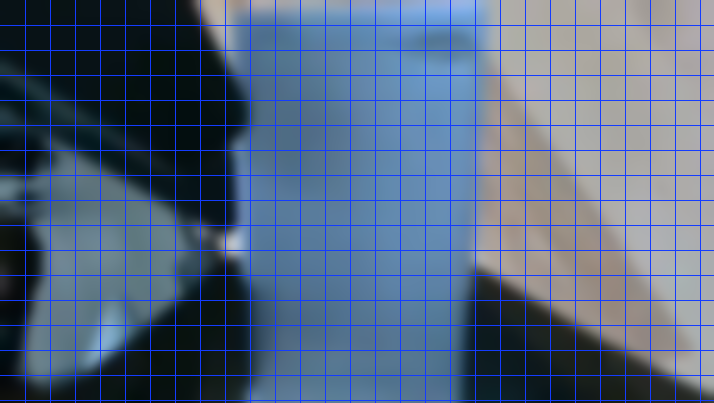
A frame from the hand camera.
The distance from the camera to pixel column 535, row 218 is 0.215 m.
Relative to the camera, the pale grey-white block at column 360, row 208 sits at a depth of 0.089 m.
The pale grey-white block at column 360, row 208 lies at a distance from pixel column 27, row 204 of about 3.826 m.
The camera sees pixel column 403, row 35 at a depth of 0.083 m.
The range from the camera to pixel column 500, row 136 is 0.219 m.
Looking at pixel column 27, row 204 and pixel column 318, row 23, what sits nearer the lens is pixel column 318, row 23.
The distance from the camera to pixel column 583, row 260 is 0.205 m.
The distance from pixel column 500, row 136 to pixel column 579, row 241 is 0.043 m.
